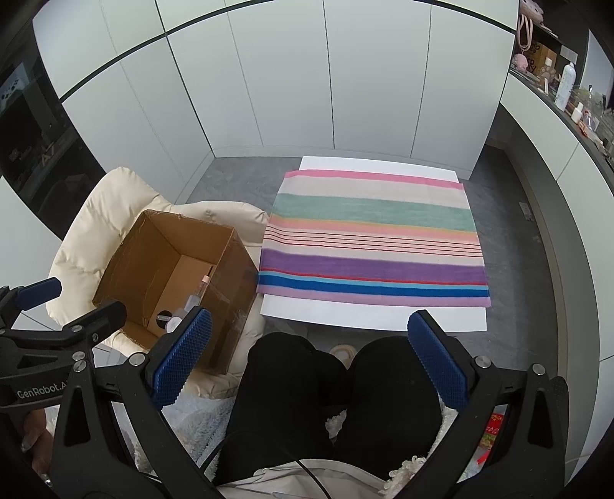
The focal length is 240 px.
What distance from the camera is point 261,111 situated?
122.3cm

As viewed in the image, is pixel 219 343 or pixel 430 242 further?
pixel 430 242

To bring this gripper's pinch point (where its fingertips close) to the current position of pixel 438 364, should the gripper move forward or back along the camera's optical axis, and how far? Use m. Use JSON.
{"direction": "back", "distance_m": 0.052}

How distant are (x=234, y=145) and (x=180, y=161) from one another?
40.1 cm

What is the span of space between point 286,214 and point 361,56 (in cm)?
86.9

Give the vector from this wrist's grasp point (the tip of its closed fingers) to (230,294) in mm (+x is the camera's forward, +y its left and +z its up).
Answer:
(312, 154, -65)

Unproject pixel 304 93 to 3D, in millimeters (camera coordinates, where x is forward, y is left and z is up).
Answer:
(1079, 20, 790)

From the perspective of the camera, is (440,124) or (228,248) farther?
(440,124)

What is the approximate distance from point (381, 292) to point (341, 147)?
1086 millimetres

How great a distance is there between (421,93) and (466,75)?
0.902 ft

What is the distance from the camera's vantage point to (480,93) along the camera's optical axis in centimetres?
76.8

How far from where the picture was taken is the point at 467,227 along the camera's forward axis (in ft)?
1.86

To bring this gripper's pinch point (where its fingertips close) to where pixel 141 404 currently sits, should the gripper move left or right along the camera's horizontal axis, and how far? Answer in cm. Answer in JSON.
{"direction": "left", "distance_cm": 5.2}

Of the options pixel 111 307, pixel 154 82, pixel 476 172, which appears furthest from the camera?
pixel 476 172

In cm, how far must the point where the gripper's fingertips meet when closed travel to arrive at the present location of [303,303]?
39.9

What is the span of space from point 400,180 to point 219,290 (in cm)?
60.0

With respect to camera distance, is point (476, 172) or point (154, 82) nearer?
point (154, 82)

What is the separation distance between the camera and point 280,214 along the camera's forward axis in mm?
650

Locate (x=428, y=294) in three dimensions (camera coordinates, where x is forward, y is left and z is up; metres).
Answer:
(0.488, -0.280, -0.121)

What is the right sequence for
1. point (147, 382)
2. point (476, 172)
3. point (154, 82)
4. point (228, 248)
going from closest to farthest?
point (147, 382), point (228, 248), point (154, 82), point (476, 172)

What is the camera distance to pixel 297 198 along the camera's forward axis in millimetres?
681

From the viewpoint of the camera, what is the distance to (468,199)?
1.17 m

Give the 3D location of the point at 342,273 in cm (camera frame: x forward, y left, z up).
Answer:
(54.3, -7.9, -7.3)

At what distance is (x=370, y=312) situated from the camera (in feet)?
1.60

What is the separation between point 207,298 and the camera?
360 millimetres

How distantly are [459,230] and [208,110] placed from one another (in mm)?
1509

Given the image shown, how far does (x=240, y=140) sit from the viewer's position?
1449mm
